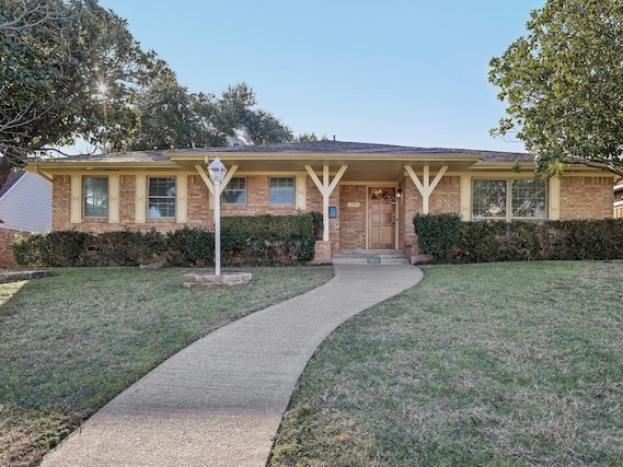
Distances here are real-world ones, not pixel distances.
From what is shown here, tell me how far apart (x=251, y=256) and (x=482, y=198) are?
7159mm

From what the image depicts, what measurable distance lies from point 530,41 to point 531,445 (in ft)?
33.4

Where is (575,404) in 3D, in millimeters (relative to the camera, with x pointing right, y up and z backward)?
(1810, -1172, -2747)

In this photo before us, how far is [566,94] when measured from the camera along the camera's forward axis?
336 inches

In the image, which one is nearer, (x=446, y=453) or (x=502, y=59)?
(x=446, y=453)

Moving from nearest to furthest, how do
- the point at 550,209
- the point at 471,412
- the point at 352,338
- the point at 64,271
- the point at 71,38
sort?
the point at 471,412, the point at 352,338, the point at 71,38, the point at 64,271, the point at 550,209

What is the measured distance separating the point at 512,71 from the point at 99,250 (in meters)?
11.8

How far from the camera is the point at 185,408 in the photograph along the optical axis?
2.84 meters

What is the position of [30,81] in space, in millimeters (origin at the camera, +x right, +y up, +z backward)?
(-4563, 2472, -6803)

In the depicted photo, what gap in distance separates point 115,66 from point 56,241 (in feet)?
16.6

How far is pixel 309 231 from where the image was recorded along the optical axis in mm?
11024

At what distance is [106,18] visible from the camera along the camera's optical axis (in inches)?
377

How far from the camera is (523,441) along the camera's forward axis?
2310mm

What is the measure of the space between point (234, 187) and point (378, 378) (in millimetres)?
9998

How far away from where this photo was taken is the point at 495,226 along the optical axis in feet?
34.6

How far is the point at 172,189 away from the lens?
12699 millimetres

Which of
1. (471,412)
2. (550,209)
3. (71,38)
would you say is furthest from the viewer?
(550,209)

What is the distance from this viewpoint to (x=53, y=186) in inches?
504

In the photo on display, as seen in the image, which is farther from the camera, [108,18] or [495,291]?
[108,18]

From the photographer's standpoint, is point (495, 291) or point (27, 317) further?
point (495, 291)

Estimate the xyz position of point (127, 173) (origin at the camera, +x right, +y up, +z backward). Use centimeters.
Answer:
(-558, 183, -1263)

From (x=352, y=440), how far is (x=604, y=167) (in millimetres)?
11114

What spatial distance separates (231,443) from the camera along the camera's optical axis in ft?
7.80
